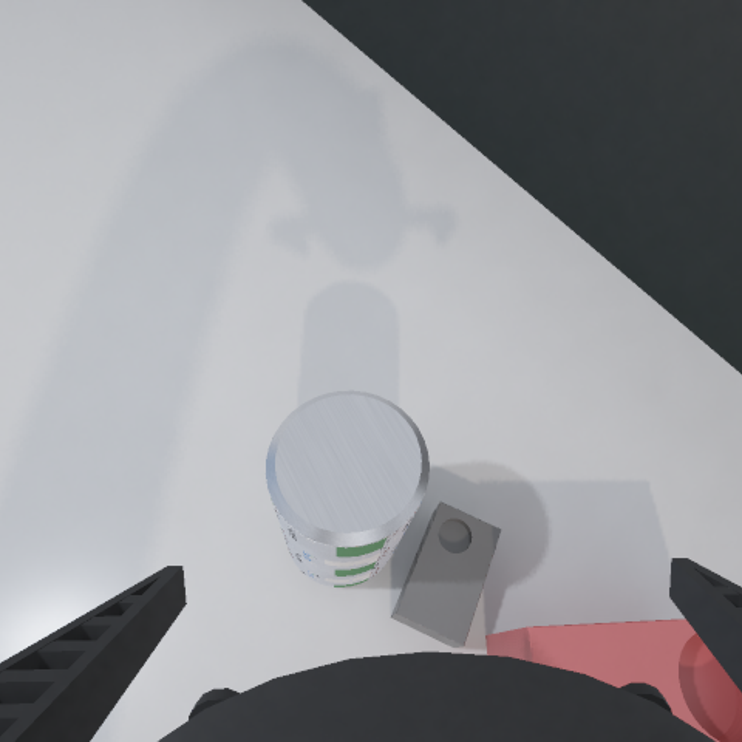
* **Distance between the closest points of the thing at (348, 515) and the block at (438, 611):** 0.013 m
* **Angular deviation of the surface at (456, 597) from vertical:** 90°
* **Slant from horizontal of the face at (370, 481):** 0°
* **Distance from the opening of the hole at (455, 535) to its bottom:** 0.006 m
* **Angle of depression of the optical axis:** 60°
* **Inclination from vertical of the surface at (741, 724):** 0°
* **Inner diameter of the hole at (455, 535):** 0.019 m
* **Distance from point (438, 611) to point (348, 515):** 0.111 m
